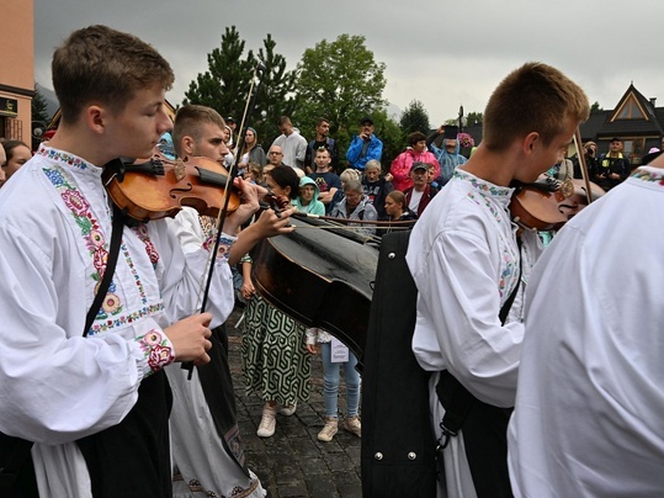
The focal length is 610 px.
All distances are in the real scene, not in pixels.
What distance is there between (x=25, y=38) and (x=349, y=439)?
26365 mm

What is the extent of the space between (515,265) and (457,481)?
75cm

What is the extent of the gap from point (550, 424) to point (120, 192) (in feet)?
4.88

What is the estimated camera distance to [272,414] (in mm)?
4802

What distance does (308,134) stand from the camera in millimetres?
46844

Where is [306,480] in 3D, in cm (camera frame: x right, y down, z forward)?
(-17, 153, 402)

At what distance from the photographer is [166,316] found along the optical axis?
2.20 metres

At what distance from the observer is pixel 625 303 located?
100 cm

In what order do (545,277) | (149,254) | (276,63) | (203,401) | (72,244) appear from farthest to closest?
(276,63), (203,401), (149,254), (72,244), (545,277)

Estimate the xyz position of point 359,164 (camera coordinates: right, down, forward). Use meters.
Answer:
(0.49, -1.54, 11.07)

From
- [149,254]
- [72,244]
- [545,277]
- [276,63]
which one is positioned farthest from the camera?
[276,63]

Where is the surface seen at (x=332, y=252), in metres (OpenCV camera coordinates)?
(0.00, 0.02, 3.27)

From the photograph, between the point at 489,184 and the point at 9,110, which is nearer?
the point at 489,184

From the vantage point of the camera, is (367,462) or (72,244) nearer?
(72,244)

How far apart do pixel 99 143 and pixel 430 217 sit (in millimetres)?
1115

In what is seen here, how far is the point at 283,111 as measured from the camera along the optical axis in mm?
37561

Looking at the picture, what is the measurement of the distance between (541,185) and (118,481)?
2.08 meters

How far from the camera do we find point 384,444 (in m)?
2.07

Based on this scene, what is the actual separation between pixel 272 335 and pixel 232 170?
270cm

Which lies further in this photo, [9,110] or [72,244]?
[9,110]

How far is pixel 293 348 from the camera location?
4.72 meters

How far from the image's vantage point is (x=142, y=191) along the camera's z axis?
2140 mm

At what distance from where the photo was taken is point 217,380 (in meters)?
3.45
